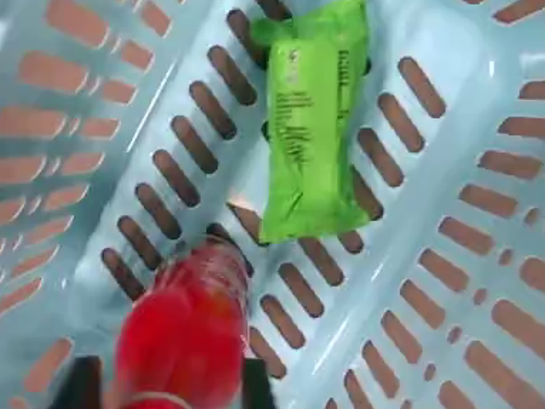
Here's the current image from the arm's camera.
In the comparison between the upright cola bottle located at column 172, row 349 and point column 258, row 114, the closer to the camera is the upright cola bottle located at column 172, row 349.
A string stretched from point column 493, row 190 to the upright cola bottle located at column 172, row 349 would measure 17.7 centimetres.
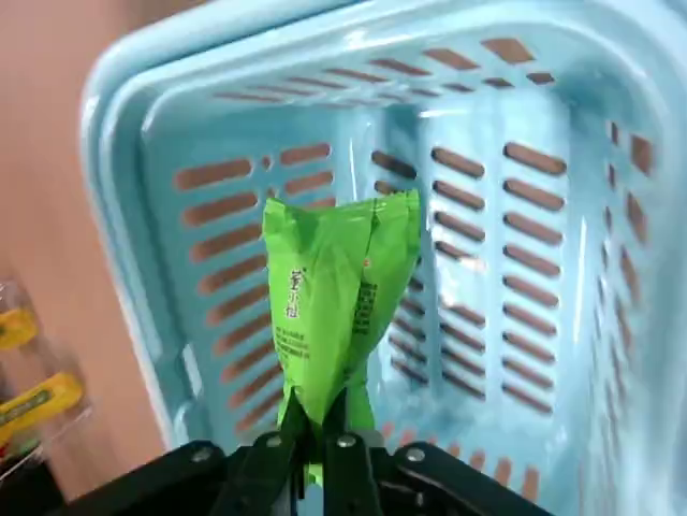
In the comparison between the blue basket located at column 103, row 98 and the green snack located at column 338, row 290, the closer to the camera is the green snack.
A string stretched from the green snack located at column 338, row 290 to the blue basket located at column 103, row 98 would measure 12.3 centimetres.
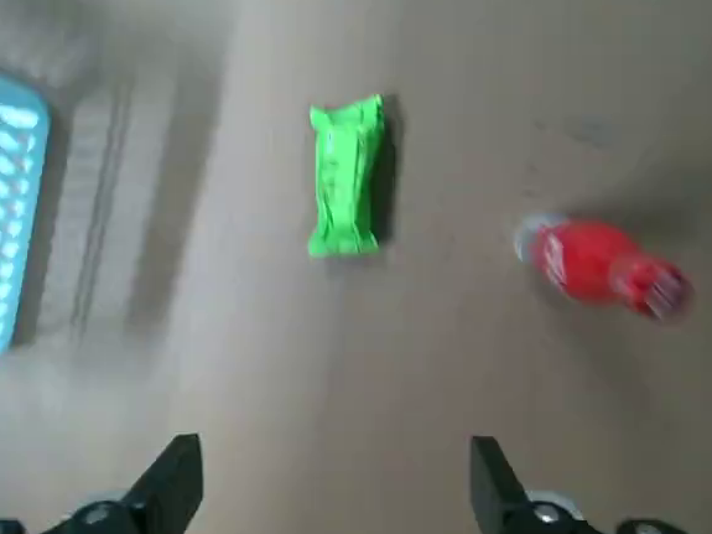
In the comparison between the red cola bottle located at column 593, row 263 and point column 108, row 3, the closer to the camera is the red cola bottle located at column 593, row 263.
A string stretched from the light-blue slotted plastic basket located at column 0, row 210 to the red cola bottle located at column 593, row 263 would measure 44.5 centimetres.
